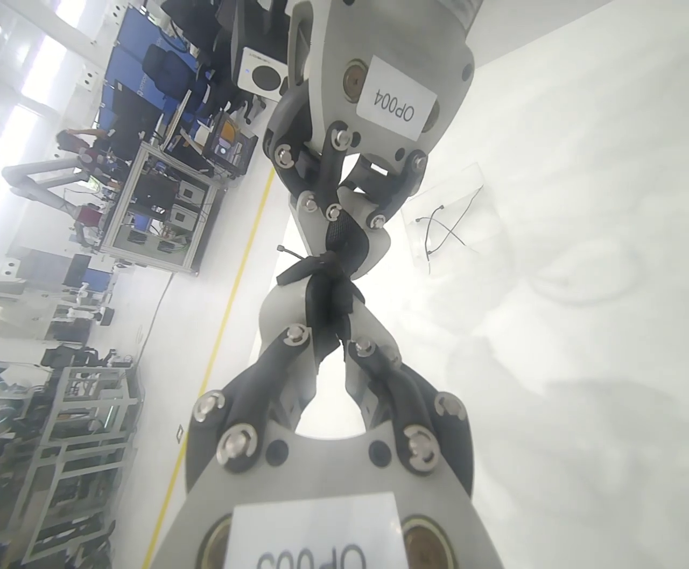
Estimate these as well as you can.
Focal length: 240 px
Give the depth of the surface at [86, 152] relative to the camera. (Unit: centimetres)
About 260 cm
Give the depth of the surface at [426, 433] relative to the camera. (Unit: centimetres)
About 6 cm
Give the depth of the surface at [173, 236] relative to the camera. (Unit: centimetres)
About 290 cm
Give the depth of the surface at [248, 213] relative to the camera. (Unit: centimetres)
About 245 cm
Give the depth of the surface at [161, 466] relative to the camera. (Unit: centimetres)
About 224 cm
